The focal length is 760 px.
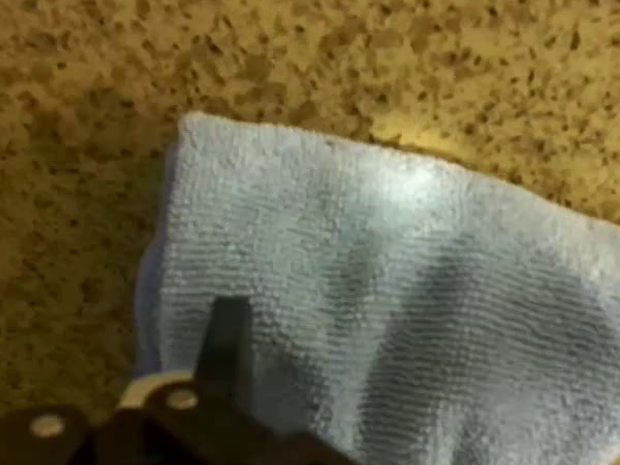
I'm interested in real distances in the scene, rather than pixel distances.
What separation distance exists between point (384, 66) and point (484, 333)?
0.236ft

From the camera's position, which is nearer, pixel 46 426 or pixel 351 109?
pixel 46 426

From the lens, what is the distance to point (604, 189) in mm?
213

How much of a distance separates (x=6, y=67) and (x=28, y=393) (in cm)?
10.8

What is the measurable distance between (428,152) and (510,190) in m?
0.024

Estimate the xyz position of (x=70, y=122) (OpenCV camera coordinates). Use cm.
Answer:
(-6.3, -2.9, 20.1)

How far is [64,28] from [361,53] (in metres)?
0.073

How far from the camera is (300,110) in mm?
200

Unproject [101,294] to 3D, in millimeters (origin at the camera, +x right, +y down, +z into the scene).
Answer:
(-62, 18, 227)

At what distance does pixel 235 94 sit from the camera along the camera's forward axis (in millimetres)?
198

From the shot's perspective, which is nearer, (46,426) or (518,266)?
(46,426)

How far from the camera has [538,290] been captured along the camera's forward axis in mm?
189

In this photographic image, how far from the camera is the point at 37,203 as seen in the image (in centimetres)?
21.2

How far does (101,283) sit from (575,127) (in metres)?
0.141

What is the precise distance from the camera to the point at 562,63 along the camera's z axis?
195mm

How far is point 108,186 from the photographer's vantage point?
8.27 inches

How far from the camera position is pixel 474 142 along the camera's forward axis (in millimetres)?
205

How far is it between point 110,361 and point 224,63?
0.104 m

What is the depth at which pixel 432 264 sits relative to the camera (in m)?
0.191

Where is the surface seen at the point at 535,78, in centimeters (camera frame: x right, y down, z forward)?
(5.8, -4.0, 19.7)
